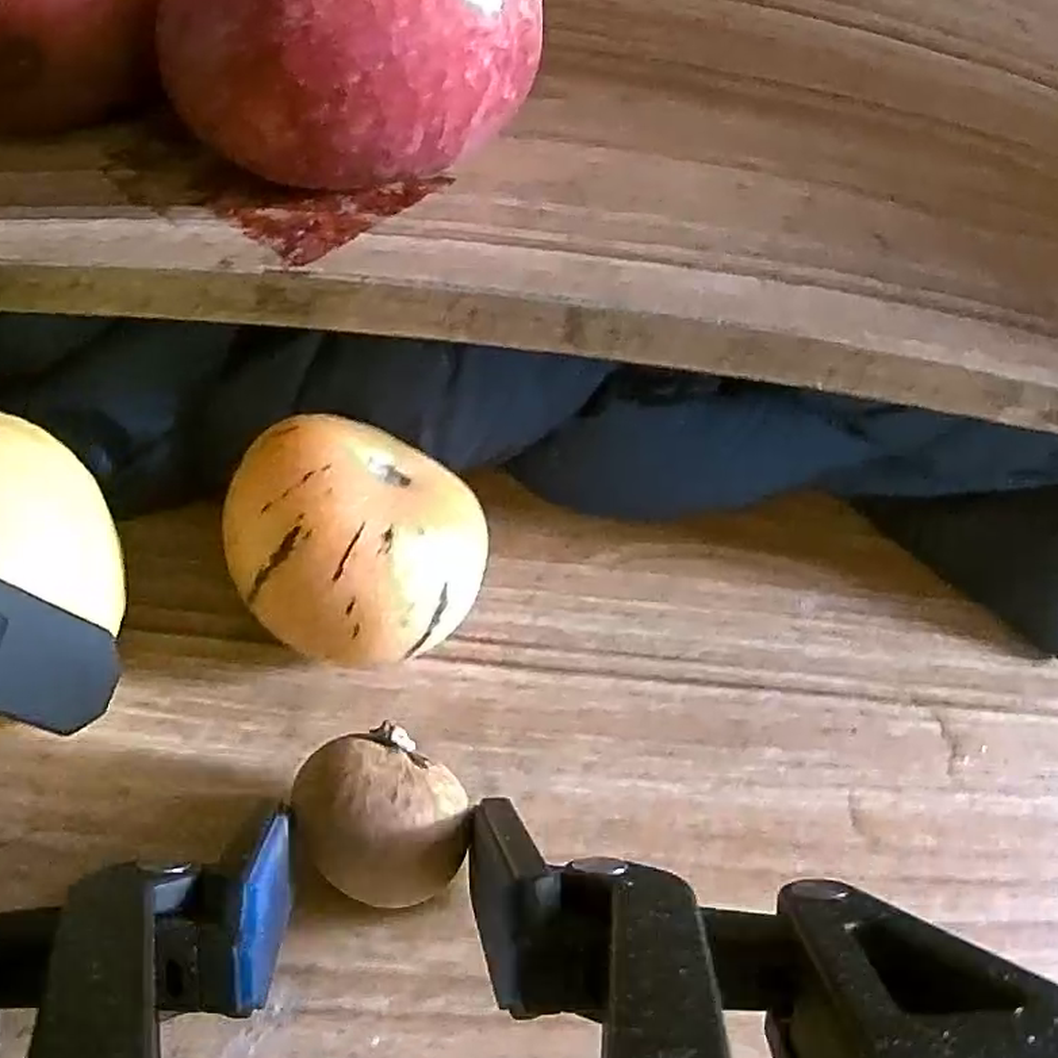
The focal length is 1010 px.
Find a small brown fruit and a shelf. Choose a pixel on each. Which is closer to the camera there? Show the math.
Small brown fruit: at (384, 815), depth ~ 13.5 cm
Shelf: at (777, 287), depth ~ 16.7 cm
Depths: 13.5 < 16.7
Answer: small brown fruit
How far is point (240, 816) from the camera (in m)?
0.175
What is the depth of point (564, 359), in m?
0.188
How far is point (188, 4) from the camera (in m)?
0.151
